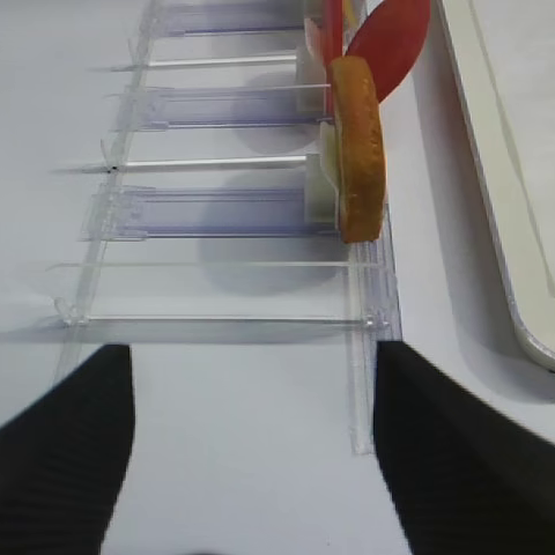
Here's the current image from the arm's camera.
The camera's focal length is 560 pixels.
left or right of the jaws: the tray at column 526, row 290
Right.
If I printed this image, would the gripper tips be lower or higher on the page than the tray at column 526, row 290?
Lower.
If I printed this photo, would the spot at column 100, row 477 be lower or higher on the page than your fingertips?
Lower.
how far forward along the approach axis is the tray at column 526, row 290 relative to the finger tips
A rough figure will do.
7 in.
